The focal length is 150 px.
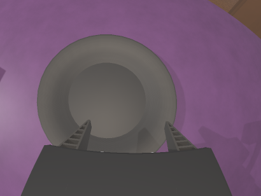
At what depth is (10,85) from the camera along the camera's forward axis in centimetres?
20.1

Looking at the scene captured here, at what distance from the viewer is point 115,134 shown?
0.705 feet

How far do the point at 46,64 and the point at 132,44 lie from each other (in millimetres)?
156

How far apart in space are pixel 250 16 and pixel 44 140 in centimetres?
152.9

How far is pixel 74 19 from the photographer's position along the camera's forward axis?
0.255 m

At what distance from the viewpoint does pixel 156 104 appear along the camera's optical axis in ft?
0.759

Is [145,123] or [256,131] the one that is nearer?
[145,123]

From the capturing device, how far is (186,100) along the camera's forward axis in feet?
0.832

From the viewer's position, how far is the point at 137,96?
0.236 m

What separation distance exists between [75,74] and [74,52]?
38 mm

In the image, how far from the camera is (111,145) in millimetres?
206

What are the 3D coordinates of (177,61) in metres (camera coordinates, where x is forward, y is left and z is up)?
(0.272, -0.094, 0.071)

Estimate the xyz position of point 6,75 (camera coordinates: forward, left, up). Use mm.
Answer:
(203, 235, 33)

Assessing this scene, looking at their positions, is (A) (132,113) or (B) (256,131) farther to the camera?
(B) (256,131)

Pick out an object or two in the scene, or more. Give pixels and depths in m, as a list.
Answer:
- plate (107, 95): 0.228 m

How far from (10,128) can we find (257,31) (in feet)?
5.585

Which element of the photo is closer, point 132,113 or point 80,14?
point 132,113

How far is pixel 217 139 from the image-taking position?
246mm
